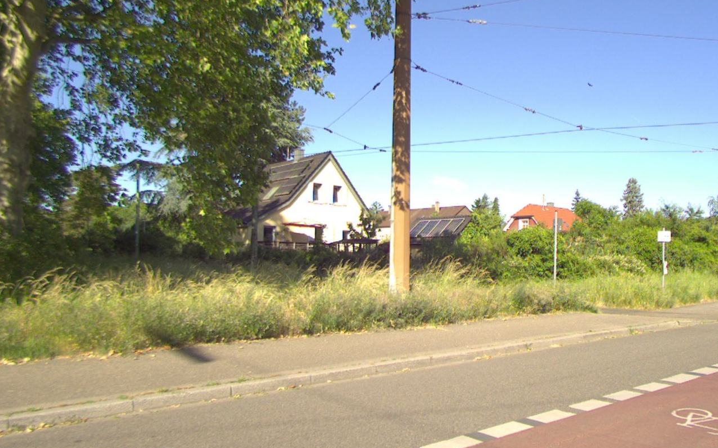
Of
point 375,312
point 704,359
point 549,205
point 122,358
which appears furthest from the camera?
point 549,205

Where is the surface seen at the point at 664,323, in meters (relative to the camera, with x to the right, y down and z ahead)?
(6.95, 2.16, 12.03)

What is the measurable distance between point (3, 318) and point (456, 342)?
6.46 metres

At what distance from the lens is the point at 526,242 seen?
21.3m

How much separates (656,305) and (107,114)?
17.2m

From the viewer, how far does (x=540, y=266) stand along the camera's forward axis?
2133 centimetres

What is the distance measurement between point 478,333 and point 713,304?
11.5 m

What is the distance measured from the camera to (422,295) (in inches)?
435

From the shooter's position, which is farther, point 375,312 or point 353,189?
point 353,189

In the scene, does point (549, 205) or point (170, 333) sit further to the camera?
point (549, 205)

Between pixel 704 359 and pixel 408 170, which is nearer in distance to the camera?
pixel 704 359

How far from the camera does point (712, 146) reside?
21522 mm

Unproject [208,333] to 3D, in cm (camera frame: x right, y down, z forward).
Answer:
(-221, 158, 854)

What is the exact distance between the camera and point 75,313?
7825 mm

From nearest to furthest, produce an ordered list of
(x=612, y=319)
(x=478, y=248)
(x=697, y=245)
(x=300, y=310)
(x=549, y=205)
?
(x=300, y=310) → (x=612, y=319) → (x=478, y=248) → (x=697, y=245) → (x=549, y=205)

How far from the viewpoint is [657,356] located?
8240 millimetres

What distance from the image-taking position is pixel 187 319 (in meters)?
8.23

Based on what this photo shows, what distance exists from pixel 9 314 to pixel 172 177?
573 centimetres

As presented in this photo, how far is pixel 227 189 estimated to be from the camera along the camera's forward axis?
14.7m

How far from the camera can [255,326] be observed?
892cm

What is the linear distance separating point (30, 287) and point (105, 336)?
2.67m

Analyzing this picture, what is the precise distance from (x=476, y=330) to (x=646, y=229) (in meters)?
20.1

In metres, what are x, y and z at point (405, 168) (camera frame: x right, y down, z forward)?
(1.07, -1.20, 12.73)
